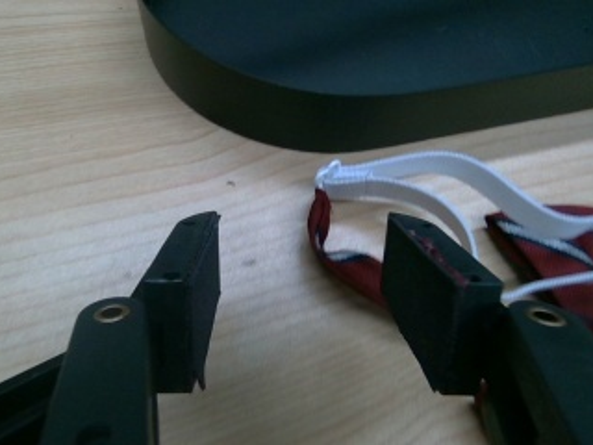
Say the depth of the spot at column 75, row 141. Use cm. 14.1 centimetres or so.
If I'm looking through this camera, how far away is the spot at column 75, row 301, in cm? That's 11.5 centimetres.
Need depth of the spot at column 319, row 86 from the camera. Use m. I'd say 0.164 metres.
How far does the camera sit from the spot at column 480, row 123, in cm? It's about 16.3 centimetres away.
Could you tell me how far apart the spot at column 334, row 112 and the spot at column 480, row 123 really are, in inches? 2.6 inches
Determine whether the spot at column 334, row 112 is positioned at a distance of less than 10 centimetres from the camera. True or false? False
